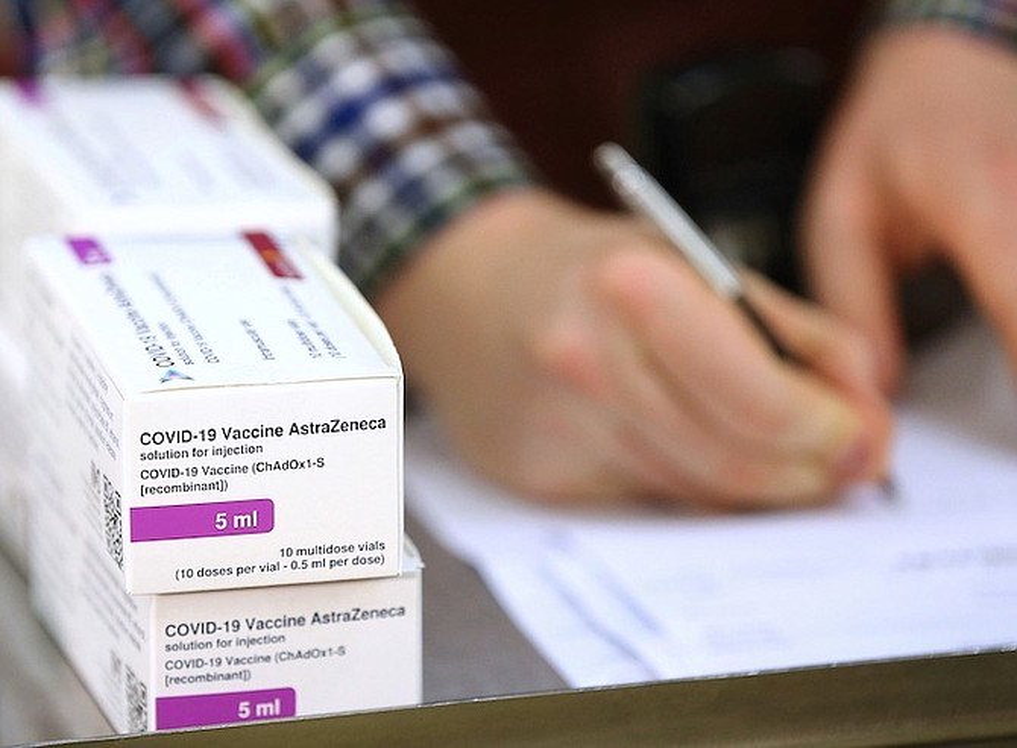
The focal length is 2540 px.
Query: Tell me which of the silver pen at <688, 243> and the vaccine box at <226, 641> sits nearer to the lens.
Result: The vaccine box
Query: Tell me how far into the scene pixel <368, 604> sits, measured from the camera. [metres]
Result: 0.508 metres
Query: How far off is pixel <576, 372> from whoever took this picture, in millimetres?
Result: 685 millimetres
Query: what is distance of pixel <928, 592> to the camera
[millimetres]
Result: 609 millimetres
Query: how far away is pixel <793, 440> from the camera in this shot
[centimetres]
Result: 67.3 centimetres
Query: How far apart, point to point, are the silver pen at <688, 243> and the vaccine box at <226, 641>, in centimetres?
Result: 22.3 centimetres
